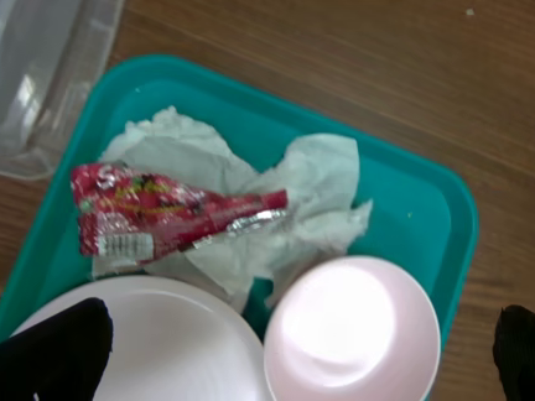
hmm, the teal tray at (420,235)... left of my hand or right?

right

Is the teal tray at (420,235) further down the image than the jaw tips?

no

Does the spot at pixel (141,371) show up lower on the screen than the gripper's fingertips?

yes

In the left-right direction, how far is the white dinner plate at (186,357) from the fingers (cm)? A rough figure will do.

left 8 cm

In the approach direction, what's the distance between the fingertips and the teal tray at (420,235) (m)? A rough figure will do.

approx. 0.20 m

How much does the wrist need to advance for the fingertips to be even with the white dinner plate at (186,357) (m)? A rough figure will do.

approx. 0.13 m

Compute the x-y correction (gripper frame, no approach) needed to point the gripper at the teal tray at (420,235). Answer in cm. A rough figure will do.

right 9 cm / down 11 cm

